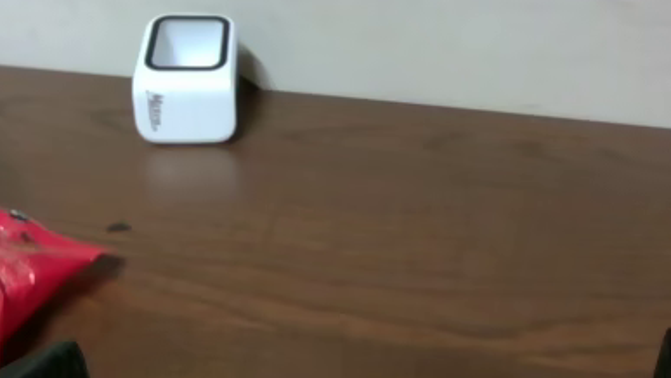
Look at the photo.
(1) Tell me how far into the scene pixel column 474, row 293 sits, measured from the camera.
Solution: roughly 351 millimeters
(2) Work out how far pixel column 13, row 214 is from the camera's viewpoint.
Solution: roughly 358 millimeters
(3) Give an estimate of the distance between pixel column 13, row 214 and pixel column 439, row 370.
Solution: roughly 275 millimeters
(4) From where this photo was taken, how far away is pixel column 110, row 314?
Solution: roughly 333 millimeters
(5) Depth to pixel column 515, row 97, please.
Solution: roughly 570 millimeters
